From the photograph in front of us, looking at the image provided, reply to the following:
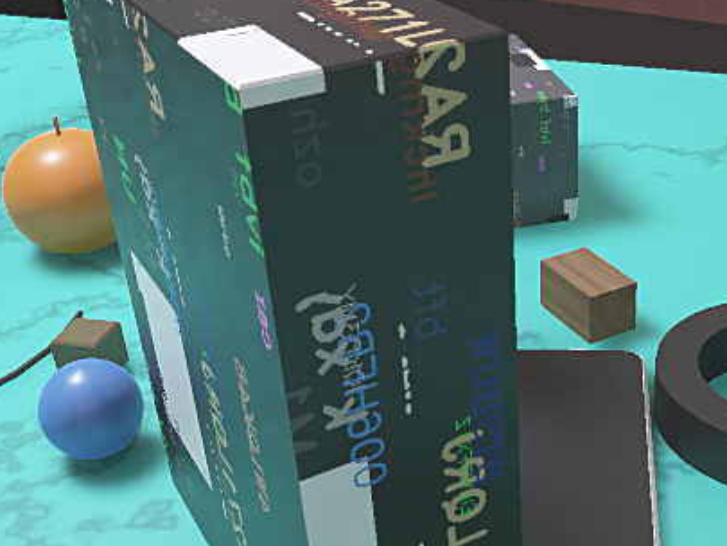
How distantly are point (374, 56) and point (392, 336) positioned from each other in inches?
2.51

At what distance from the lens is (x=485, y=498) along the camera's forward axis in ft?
0.94

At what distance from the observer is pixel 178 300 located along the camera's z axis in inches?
12.74

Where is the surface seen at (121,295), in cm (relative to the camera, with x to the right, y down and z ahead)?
(-12.1, 1.2, 58.1)

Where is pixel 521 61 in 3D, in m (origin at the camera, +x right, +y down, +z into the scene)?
(0.090, -0.120, 0.634)

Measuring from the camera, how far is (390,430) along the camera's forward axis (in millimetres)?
262

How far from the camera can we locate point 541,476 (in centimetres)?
40.6

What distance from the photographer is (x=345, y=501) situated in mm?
265

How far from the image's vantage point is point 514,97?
58.2cm

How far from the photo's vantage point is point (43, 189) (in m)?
0.59

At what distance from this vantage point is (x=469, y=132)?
0.24m

